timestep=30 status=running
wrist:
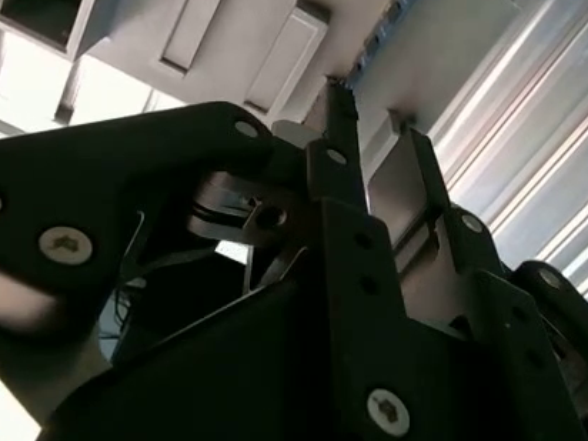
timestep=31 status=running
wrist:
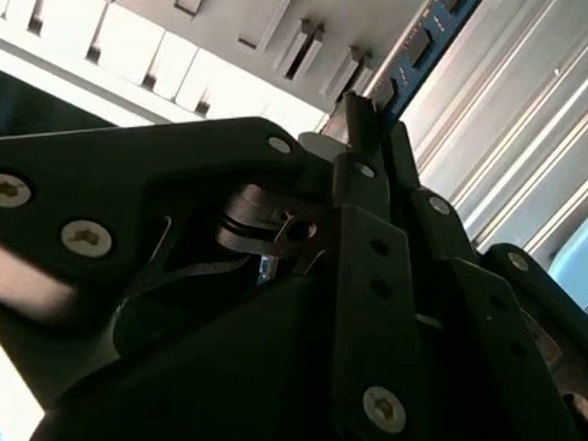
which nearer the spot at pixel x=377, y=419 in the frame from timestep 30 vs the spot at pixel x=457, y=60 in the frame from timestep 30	The spot at pixel x=377, y=419 in the frame from timestep 30
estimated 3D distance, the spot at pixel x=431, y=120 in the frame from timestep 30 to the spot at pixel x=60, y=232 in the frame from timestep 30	23 cm
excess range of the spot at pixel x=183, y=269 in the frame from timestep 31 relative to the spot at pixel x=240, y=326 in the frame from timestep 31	3 cm
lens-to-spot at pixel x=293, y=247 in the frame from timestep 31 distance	12 cm
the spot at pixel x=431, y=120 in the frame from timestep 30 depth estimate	28 cm
